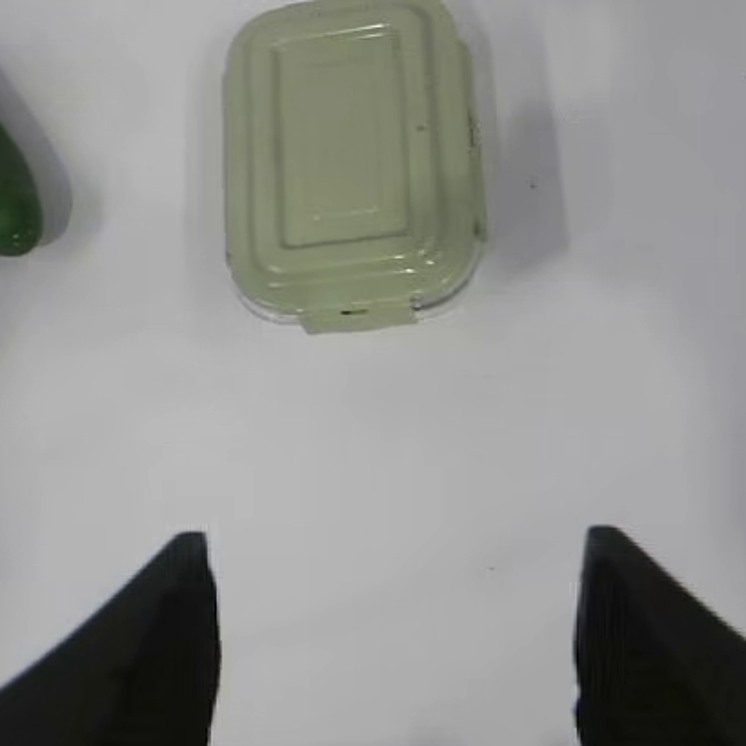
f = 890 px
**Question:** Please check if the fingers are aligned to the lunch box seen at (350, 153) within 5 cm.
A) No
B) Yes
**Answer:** B

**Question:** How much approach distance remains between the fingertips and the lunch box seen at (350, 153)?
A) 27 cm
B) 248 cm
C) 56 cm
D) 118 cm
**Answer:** A

